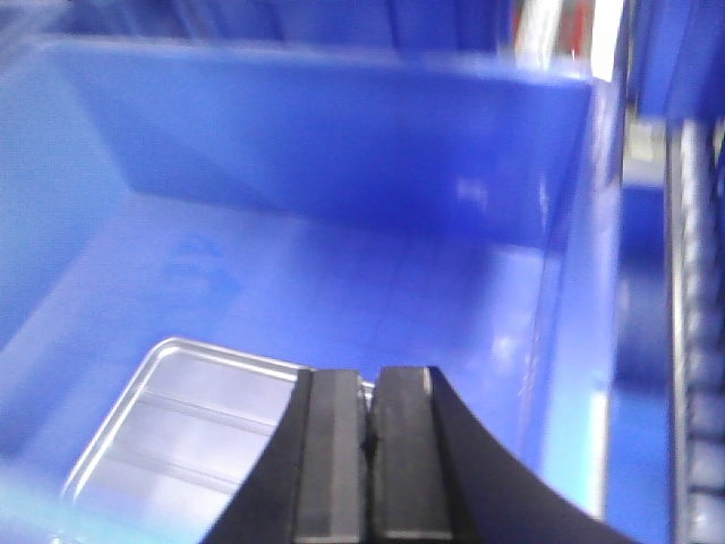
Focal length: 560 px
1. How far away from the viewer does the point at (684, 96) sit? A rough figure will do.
I'd estimate 45 cm.
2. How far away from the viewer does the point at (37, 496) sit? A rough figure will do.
I'd estimate 25 cm.
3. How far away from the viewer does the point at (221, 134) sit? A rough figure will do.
I'd estimate 48 cm.
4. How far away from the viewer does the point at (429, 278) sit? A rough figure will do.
I'd estimate 47 cm.
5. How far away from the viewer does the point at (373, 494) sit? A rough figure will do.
I'd estimate 8 cm.
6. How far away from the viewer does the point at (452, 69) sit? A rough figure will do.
I'd estimate 38 cm.
